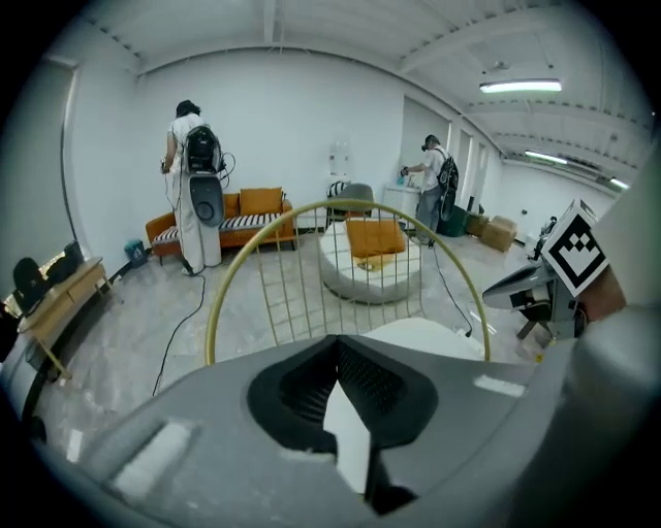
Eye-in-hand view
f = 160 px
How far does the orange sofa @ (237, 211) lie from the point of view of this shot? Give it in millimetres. Looks like 1693 mm.
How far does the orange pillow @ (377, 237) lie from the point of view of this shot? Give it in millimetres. Looks like 1350 mm.
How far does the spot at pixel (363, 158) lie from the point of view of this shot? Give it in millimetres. Looks like 2028 mm.
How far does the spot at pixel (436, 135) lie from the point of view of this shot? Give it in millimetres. Looks like 2162 mm.
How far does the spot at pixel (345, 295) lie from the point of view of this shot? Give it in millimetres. Looks like 1087 mm.
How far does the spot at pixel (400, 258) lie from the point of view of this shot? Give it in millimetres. Looks like 1222 mm.
